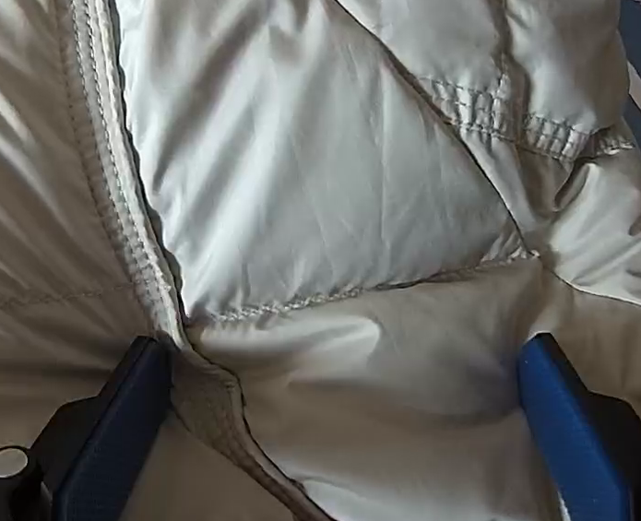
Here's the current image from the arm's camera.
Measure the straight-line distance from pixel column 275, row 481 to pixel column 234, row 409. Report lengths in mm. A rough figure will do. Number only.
17
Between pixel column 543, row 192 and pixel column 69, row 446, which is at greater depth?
pixel column 543, row 192
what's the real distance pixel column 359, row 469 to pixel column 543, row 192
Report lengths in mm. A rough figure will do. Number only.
76
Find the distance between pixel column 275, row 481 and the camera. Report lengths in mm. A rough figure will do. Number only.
112
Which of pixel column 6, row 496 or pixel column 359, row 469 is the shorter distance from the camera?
pixel column 6, row 496
